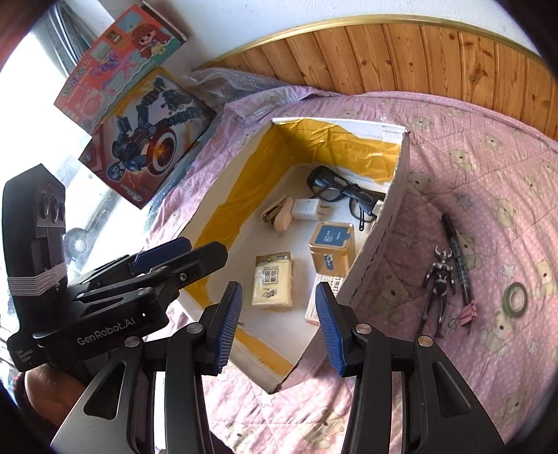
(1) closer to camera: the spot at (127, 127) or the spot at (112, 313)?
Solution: The spot at (112, 313)
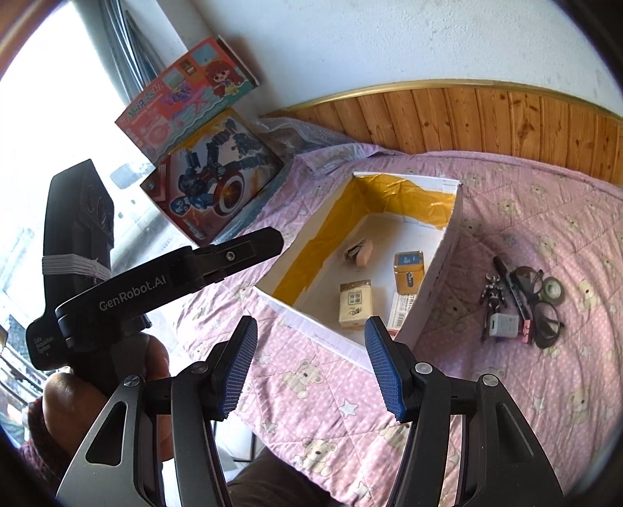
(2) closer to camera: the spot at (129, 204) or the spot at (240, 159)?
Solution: The spot at (240, 159)
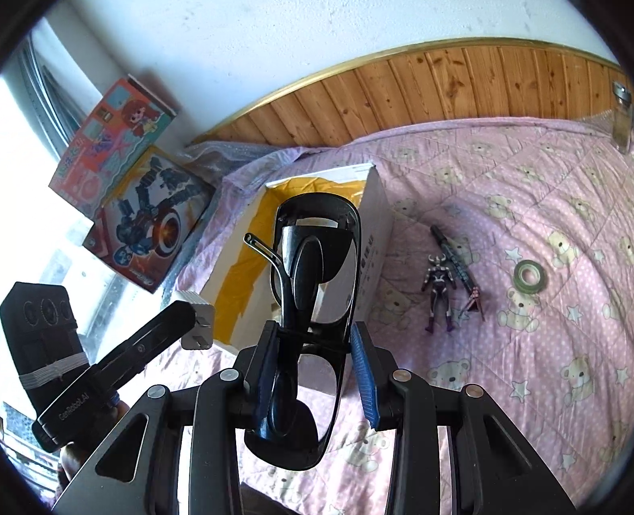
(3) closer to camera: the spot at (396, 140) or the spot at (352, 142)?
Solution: The spot at (396, 140)
